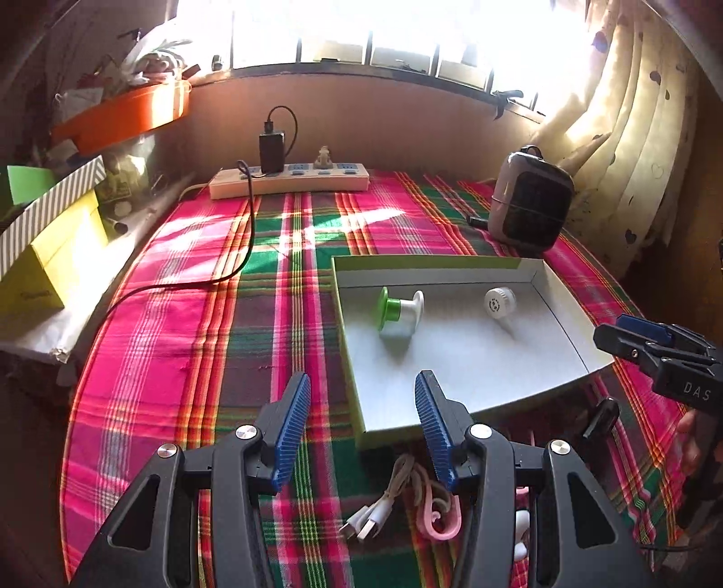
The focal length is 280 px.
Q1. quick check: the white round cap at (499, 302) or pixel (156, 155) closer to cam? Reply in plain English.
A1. The white round cap at (499, 302) sits closer.

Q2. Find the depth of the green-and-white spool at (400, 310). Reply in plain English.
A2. The depth is 20.7 centimeters.

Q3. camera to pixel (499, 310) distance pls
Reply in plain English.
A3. About 23.2 centimeters from the camera.

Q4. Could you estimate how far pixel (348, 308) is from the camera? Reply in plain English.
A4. It's 23.3 centimeters away.

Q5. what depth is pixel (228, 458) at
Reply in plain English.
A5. It's 6.2 centimeters away.

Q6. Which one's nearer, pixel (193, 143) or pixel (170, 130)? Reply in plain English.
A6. Looks like pixel (170, 130).

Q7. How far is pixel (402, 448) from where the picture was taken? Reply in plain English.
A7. Around 15.8 centimeters.

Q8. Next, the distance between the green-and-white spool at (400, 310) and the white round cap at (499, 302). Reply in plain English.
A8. About 9.9 centimeters apart.

